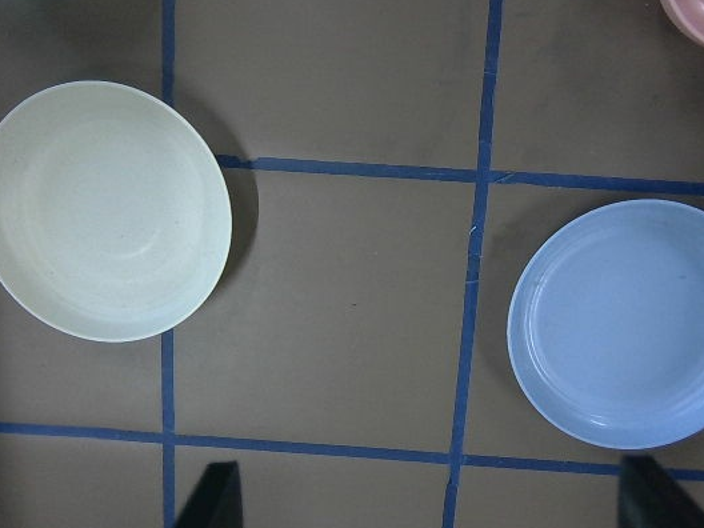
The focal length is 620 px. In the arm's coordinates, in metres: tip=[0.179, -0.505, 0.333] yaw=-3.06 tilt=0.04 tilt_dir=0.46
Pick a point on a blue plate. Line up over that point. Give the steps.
Blue plate: pixel (638, 323)
Where the gripper would land: (410, 268)
Offset right in the image ≈ 0.183 m
Offset up in the image ≈ -0.048 m
Image right, in the arm's axes = (cos(yaw), sin(yaw)) = (cos(-3.06), sin(-3.06)) = (-0.997, -0.082)
Image up, in the arm's axes = (-sin(yaw), cos(yaw)) = (0.082, -0.997)
Move = offset right × image right + offset up × image up = 0.183 × (-0.997, -0.082) + (-0.048) × (0.082, -0.997) = (-0.186, 0.033) m
Target = tip + move = (0.179, -0.505) + (-0.186, 0.033) = (-0.007, -0.472) m
Length of the move = √((-0.186)² + 0.033²) = 0.189 m
Lined up already (within 0.02 m)? 0.189 ≥ 0.02, so no
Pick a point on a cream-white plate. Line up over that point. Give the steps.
Cream-white plate: pixel (103, 210)
Where the gripper would land: (410, 268)
Offset right in the image ≈ -0.244 m
Offset up in the image ≈ 0.052 m
Image right, in the arm's axes = (cos(yaw), sin(yaw)) = (cos(-3.06), sin(-3.06)) = (-0.997, -0.082)
Image up, in the arm's axes = (-sin(yaw), cos(yaw)) = (0.082, -0.997)
Move = offset right × image right + offset up × image up = -0.244 × (-0.997, -0.082) + 0.052 × (0.082, -0.997) = (0.248, -0.032) m
Target = tip + move = (0.179, -0.505) + (0.248, -0.032) = (0.427, -0.537) m
Length of the move = √(0.248² + (-0.032)²) = 0.250 m
Lined up already (within 0.02 m)? 0.250 ≥ 0.02, so no
